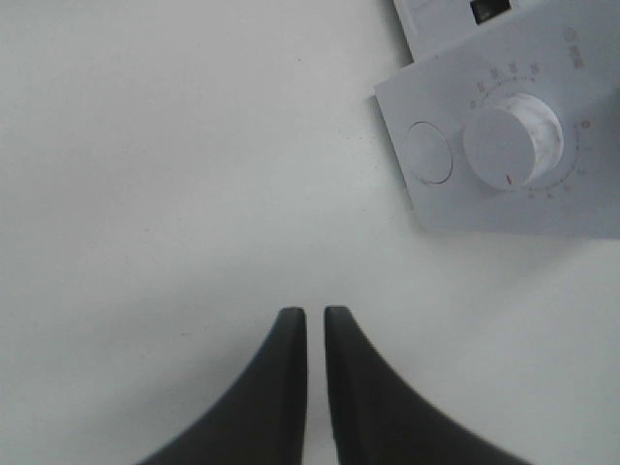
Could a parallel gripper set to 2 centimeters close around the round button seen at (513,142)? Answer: No.
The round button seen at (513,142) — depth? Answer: 18.8 centimeters.
